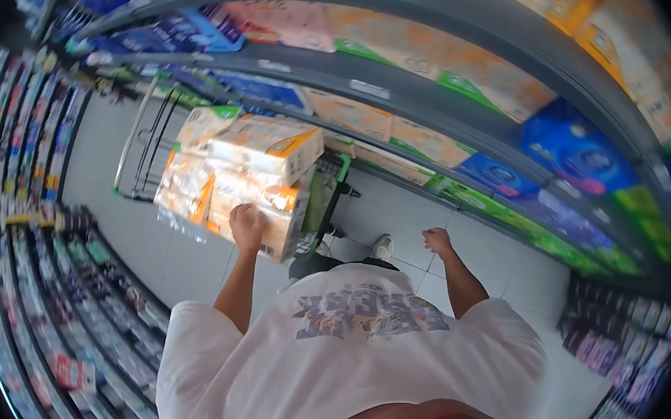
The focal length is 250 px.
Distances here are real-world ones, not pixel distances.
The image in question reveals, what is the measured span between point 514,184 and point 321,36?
76.2cm

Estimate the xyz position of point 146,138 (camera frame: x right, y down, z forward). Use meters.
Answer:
(-0.702, -0.261, 0.687)

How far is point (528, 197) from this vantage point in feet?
2.229

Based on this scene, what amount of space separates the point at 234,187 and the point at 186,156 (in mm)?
253

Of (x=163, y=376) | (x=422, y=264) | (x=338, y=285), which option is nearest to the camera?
(x=163, y=376)

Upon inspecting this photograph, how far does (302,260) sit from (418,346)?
576 mm

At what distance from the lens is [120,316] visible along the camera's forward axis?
1168mm

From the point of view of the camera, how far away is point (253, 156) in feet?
1.876

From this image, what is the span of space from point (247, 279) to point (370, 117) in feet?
1.946

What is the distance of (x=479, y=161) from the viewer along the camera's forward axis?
69.2 centimetres

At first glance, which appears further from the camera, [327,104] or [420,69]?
[327,104]

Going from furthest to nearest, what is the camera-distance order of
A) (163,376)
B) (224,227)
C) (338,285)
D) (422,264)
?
(422,264)
(224,227)
(338,285)
(163,376)

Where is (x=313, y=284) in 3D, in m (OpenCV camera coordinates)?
(-0.037, 0.127, 0.404)

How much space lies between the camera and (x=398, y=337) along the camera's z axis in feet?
0.810

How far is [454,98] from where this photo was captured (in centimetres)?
52.3

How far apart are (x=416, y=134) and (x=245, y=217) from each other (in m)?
0.560

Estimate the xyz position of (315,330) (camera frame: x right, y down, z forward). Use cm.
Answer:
(-2.3, 13.9, 25.9)

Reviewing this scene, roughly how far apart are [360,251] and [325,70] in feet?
3.463

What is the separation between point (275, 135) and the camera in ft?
2.038

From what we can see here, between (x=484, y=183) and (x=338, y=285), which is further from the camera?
(x=484, y=183)

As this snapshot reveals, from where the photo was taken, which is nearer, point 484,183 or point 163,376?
point 163,376

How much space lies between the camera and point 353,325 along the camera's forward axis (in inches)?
11.14

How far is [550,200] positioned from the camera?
1.809ft
